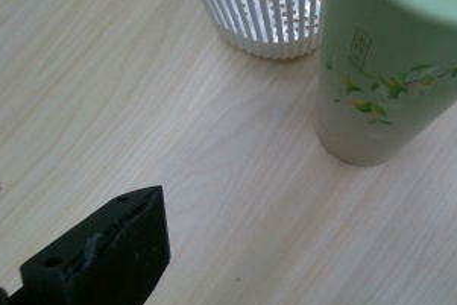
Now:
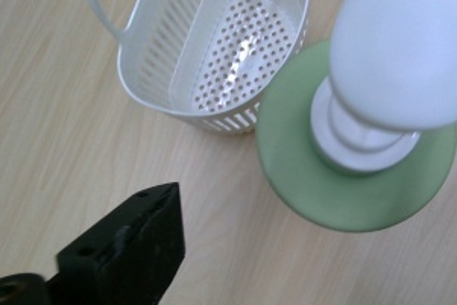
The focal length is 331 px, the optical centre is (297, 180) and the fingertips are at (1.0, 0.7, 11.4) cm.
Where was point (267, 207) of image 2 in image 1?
[284, 144]
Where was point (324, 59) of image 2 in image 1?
out of view
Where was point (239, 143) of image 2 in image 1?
[269, 70]
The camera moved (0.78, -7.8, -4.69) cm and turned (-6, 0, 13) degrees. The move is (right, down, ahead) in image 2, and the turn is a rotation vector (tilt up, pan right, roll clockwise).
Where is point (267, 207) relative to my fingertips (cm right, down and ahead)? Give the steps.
Same point in image 1: (284, 144)
Lens distortion: small
With the camera's turn undone = (284, 144) rotated by (6, 0, -13) degrees = (272, 113)
Shift in y = 113 - 207 = -94 px
Pixels from centre = 113 - 180 = -67 px
Depth = (focal length * move down - pixels from centre * move ahead) / shift = (331 * (-7.8) - (-67) * (-4.69)) / (-94) = (-2581.8 - 314.23) / (-94) = -2896.03 / (-94) = 30.8 cm
Right of the camera = (x - centre x) * depth / focal length = (267 - 297) * 30.8 / 331 = -2.8 cm
Down from the camera = (y - centre y) * depth / focal length = (207 - 180) * 30.8 / 331 = 2.5 cm
Offset = (right, down, depth) - fingertips = (-2.8, 2.5, 30.8) - (1.0, 0.7, 11.4) = (-3.8, 1.8, 19.4) cm
If I closed now, would that point be between the fingertips? no
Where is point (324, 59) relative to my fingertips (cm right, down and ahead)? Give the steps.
Same point in image 1: out of view, so can't triangulate
Depth: about 12.7 cm
Right of the camera = (x - centre x) * depth / focal length = (324 - 297) * 12.7 / 331 = 1.0 cm
Down from the camera = (y - centre y) * depth / focal length = (59 - 180) * 12.7 / 331 = -4.6 cm
Offset = (right, down, depth) - fingertips = (1.0, -4.6, 12.7) - (1.0, 0.7, 11.4) = (0.0, -5.3, 1.3) cm
If I closed now, would that point be between the fingertips? no
